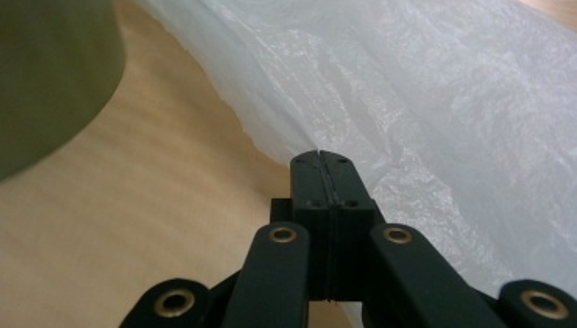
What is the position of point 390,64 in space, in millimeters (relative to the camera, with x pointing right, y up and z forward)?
(56, 54, 184)

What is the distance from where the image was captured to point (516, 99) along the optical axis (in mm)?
171

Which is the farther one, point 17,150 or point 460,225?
point 17,150

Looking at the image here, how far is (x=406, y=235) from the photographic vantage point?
0.07 metres

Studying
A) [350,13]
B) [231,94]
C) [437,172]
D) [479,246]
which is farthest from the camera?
[350,13]

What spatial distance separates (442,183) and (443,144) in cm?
2.5

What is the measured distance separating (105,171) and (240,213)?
0.214ft

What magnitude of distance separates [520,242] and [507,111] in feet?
0.26

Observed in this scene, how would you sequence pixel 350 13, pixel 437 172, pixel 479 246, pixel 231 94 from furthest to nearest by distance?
pixel 350 13
pixel 231 94
pixel 437 172
pixel 479 246

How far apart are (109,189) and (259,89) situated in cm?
8.0

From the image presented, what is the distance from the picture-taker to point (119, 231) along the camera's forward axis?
5.26 inches

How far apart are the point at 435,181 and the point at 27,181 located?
0.17 m

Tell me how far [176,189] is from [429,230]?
0.10m

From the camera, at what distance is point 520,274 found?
0.11 metres

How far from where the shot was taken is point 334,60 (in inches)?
7.23

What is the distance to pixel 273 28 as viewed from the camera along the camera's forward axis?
19.3cm

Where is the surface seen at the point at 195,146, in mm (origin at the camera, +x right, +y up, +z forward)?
(-43, 8, 158)

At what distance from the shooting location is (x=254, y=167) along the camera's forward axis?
0.15 metres

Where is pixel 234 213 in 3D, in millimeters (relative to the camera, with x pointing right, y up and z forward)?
(-22, -20, 138)

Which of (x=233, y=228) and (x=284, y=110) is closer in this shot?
(x=233, y=228)

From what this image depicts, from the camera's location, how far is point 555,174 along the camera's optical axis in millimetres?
138

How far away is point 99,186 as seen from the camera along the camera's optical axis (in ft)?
0.48
